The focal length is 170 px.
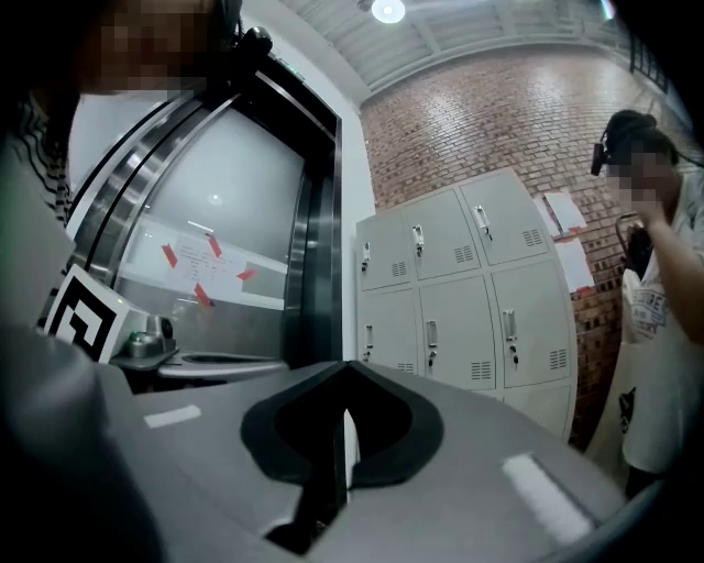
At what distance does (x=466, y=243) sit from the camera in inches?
23.23

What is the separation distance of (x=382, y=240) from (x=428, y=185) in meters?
0.77

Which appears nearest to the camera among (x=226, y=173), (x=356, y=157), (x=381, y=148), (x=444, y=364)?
(x=444, y=364)

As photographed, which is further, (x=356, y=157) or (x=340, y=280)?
(x=356, y=157)

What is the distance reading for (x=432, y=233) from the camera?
68.5cm

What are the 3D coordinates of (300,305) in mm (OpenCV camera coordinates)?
(-265, 124, 813)

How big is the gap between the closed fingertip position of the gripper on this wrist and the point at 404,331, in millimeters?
623

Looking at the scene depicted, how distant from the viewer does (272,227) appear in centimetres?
76.7

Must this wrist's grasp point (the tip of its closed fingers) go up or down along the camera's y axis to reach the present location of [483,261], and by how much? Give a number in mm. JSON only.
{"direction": "up", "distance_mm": 128}

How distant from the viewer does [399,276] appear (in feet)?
2.41

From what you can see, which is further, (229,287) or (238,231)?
(238,231)

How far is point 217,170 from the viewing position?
22.15 inches

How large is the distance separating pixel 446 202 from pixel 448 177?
0.66 meters

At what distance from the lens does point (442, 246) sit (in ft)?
2.13

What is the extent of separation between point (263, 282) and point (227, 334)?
26.7cm

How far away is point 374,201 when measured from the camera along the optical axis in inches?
55.89

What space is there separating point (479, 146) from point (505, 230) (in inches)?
42.26

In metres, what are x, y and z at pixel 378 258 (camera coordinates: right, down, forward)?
(0.129, -0.109, 0.823)

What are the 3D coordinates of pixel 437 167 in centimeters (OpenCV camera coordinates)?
(68.9, -92.9, 112.6)

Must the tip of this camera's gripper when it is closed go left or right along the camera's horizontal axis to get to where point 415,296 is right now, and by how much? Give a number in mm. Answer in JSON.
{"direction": "right", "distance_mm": 268}

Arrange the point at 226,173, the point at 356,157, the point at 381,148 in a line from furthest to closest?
the point at 381,148 > the point at 356,157 > the point at 226,173

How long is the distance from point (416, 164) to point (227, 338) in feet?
5.83

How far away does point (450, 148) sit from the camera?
1079mm

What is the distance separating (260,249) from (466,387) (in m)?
1.02

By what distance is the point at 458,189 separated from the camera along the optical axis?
0.65m

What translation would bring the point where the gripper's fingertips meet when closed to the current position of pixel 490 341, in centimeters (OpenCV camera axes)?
(48.6, 16.0, 36.1)

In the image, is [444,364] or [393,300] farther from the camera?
[393,300]
